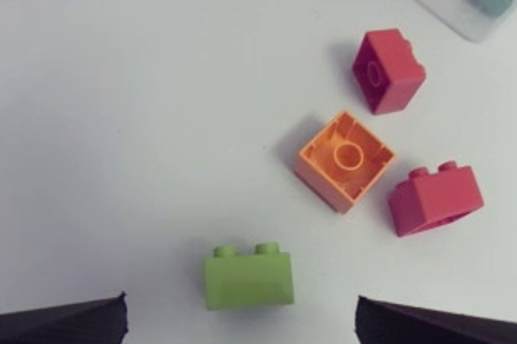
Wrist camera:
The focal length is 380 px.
<question>If this picture were rotated 90 degrees clockwise, which of the orange brick at (345,159) or the olive-green duplo brick at (248,278) would be further left?</question>
<answer>the olive-green duplo brick</answer>
<question>Does the right side of the frame lie nearer to the orange brick at (345,159) than the left side does?</question>
<answer>yes</answer>
<question>Suppose the robot is aiming for the orange brick at (345,159) but is positioned above the olive-green duplo brick at (248,278) by mistake. To fix this, should it move left or right?</question>
<answer>right</answer>
<question>Trimming the picture strip by strip from its top, does the olive-green duplo brick at (248,278) survive longer than the orange brick at (345,159)?</question>
<answer>yes</answer>
